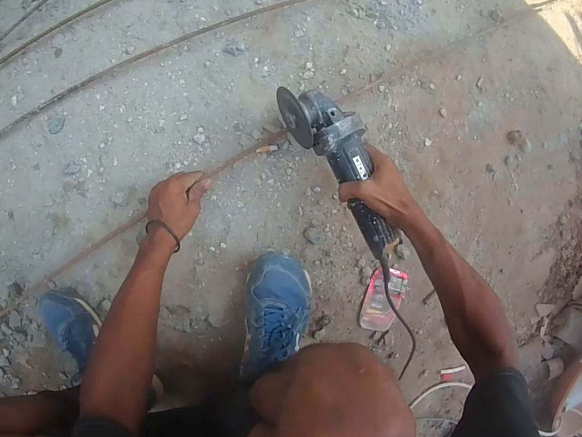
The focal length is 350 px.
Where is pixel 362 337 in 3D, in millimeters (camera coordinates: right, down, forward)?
(143, 237, 647)

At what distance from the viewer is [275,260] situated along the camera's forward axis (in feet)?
1.64

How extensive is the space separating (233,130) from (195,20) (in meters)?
0.22

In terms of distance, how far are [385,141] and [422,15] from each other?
0.30m

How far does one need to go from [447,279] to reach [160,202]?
39.3 centimetres

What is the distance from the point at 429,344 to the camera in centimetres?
67.5

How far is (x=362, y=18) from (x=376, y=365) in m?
0.62

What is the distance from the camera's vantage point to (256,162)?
56.3 cm

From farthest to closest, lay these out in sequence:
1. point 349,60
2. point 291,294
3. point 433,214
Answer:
point 433,214
point 349,60
point 291,294

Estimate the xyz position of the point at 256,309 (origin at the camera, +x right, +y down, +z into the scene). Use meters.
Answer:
(-0.051, 0.137, 0.505)

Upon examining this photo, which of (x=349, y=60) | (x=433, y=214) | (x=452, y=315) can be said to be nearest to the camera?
(x=452, y=315)

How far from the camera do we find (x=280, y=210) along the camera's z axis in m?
0.58

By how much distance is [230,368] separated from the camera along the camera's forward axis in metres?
0.62

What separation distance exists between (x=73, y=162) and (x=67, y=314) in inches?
10.25

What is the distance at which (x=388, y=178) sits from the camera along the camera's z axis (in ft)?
1.48

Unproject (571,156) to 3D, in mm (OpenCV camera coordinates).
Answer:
(781, -160, 706)

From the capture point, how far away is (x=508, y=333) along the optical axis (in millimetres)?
336

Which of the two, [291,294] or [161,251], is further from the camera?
[291,294]

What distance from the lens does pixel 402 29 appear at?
1.952 feet

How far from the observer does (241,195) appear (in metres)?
0.56

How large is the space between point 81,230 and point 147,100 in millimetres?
252

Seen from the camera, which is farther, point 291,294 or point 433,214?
point 433,214
